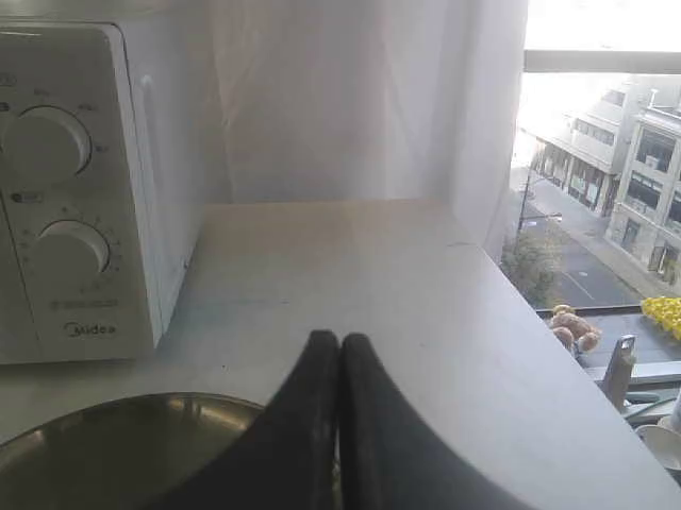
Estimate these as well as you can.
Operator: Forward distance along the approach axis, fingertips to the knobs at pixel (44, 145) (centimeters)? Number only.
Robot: 22.8
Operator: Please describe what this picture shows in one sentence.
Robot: A dark gripper extends over a pale tabletop that holds a white Midea appliance and a round, dark, shallow dish, with a street and buildings visible through a window on the right.
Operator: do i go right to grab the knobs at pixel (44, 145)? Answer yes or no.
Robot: no
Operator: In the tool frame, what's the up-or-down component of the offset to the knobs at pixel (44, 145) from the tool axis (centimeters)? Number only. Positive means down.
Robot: -0.9
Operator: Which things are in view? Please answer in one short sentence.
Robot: In view are a white appliance with two knobs, a round dark dish, a pale tabletop, a dark gripper, a translucent white curtain, a soft toy, a yellow bumpy object, and a window facing a street.
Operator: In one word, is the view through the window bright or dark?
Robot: Bright
